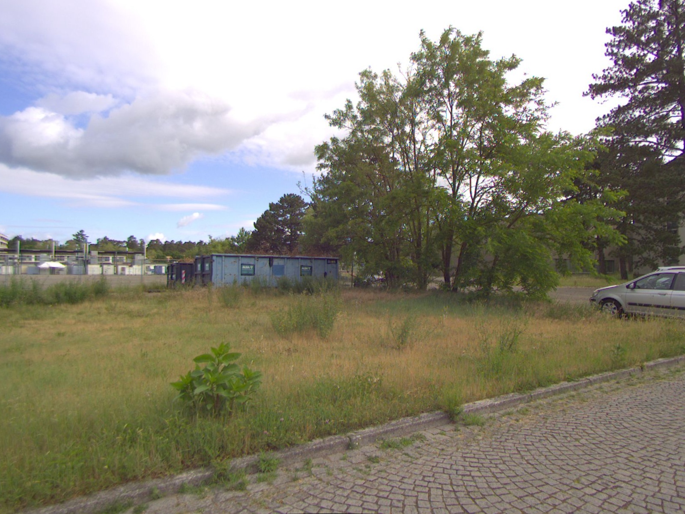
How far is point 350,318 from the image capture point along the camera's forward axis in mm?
10922

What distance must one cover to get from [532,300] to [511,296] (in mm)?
650

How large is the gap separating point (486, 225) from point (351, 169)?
6241 millimetres

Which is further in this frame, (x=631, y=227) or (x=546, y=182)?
(x=631, y=227)

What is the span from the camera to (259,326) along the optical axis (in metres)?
9.77

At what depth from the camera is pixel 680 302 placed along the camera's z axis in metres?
11.1

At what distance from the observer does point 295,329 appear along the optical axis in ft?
29.2

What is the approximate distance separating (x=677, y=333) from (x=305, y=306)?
769 centimetres

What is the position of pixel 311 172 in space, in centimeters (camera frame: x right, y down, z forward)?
(-156, -405, 2116)

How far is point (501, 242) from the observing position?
41.3ft

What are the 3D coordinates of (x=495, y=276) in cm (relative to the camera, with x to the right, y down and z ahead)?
(622, 75, 1728)

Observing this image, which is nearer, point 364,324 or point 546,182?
point 364,324

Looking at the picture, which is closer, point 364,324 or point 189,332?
point 189,332

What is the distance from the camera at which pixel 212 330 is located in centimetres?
954

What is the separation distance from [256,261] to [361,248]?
484cm

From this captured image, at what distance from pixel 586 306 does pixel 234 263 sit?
43.5ft

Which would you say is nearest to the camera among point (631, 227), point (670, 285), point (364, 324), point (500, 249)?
point (364, 324)

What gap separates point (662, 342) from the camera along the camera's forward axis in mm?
7750

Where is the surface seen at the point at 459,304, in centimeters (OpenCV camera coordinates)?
(360, 140, 1307)

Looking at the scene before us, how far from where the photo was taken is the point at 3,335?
8.38 m

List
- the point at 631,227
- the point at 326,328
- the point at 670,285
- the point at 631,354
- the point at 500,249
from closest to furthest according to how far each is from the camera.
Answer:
1. the point at 631,354
2. the point at 326,328
3. the point at 670,285
4. the point at 500,249
5. the point at 631,227

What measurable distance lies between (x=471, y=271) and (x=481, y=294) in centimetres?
92

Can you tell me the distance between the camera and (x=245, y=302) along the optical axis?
1411cm
